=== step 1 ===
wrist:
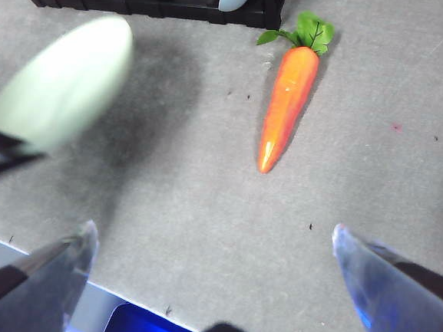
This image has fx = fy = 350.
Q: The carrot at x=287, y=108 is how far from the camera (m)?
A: The camera is 0.356 meters from the carrot at x=287, y=108.
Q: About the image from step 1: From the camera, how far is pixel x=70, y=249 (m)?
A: I'd say 0.107 meters.
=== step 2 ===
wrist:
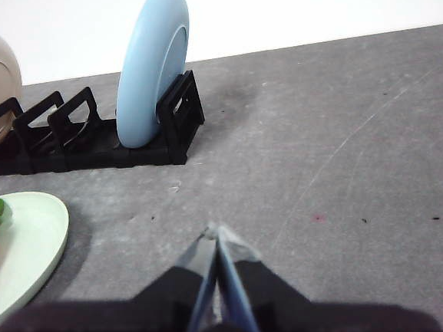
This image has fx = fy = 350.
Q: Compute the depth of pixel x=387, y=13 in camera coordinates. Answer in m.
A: The camera is 0.654 meters from pixel x=387, y=13.
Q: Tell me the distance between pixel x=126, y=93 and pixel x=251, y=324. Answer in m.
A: Somewhere around 0.301 meters.
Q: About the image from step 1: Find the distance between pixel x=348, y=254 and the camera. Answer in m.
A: Approximately 0.122 meters.
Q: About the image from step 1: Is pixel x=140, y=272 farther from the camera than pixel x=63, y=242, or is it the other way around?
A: Pixel x=140, y=272 is more distant.
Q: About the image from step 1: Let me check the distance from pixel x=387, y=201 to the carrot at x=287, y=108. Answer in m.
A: Around 0.131 meters, point to point.
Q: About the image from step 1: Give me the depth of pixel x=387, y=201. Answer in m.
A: Approximately 0.330 meters.
